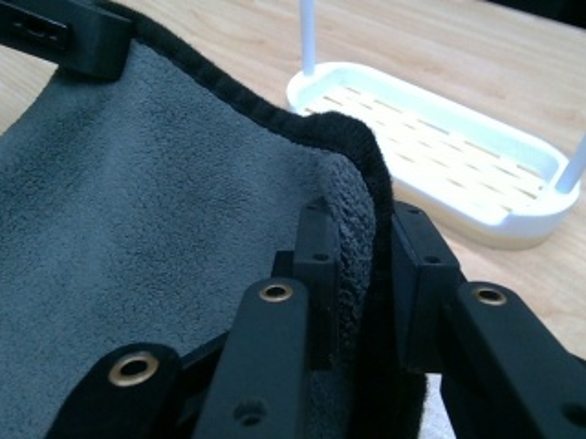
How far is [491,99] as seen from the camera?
27.7 centimetres

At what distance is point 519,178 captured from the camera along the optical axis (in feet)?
0.660

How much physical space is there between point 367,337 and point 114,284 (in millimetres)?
83

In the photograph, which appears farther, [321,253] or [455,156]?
[455,156]

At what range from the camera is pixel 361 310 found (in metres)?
0.092

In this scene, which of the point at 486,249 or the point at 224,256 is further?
the point at 486,249

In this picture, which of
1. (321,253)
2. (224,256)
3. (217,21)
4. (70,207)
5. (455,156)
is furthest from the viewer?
(217,21)

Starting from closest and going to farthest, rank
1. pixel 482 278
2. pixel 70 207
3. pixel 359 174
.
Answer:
pixel 359 174
pixel 70 207
pixel 482 278

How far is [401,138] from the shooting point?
0.226 m

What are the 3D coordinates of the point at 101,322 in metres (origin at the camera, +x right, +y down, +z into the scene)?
(-0.058, 0.031, 0.125)

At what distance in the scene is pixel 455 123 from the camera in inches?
8.89

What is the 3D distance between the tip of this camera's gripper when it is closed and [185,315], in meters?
0.055

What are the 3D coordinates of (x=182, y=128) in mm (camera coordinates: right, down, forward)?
(-37, -31, 139)

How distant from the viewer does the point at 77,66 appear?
0.147 m

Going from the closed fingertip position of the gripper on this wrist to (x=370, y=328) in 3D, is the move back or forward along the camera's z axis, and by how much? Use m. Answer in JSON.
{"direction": "back", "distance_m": 0.020}

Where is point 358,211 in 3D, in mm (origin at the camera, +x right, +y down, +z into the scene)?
(16, -2, 98)

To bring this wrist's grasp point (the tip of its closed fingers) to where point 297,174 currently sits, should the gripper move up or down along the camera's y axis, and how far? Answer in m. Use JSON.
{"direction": "up", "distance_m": 0.021}

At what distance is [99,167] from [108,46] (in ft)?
0.142

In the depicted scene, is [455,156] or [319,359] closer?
[319,359]

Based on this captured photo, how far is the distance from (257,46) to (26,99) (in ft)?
0.555

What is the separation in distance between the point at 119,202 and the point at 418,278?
0.105 meters

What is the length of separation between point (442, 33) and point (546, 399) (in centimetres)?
37.5

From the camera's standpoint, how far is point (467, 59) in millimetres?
318

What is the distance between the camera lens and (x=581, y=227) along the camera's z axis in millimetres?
193

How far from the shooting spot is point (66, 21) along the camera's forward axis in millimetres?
145

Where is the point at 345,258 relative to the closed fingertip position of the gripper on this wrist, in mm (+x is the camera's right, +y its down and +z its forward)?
(-6, 1, -16)

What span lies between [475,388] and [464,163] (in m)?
0.173
